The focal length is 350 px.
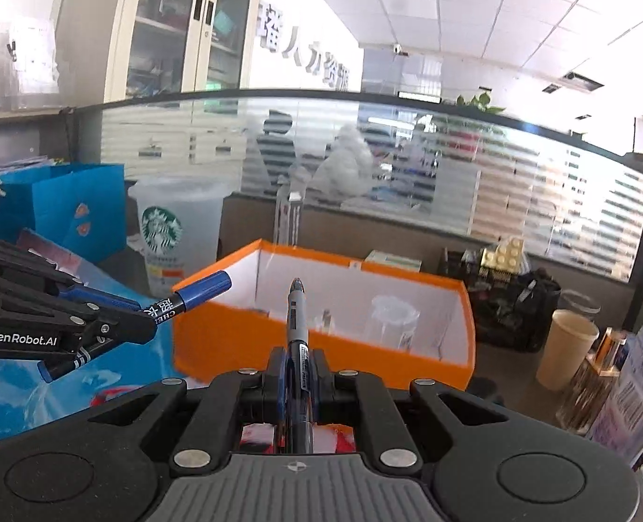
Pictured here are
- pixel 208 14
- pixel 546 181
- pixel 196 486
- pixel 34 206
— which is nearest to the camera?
pixel 196 486

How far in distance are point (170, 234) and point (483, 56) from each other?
4.98m

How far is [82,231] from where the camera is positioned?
21.94 inches

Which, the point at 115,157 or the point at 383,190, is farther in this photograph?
the point at 115,157

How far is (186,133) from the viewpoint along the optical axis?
0.72 meters

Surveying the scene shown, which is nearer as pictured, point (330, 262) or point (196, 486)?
point (196, 486)

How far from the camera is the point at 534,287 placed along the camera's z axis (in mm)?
497

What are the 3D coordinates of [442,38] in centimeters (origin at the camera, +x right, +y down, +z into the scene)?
(156.7, -279.3, 358.0)

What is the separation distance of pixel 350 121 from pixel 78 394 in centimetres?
58.6

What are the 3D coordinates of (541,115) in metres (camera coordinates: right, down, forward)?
(3.416, -2.246, 4.287)

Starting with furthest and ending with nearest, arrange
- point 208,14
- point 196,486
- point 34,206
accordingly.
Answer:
point 208,14
point 34,206
point 196,486

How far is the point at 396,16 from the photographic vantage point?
3201 millimetres

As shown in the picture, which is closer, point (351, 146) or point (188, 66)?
point (351, 146)

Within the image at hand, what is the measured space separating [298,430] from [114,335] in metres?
0.12

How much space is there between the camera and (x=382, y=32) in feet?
12.45

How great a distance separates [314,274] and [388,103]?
13.01 inches

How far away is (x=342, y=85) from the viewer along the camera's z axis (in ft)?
13.22

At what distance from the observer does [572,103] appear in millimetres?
4003

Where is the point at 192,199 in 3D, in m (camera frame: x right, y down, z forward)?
(-0.175, -0.085, 0.454)

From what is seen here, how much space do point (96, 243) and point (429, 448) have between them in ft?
2.38

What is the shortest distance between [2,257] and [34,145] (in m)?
1.27

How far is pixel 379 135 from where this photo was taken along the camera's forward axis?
586 mm

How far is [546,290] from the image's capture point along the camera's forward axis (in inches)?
18.52
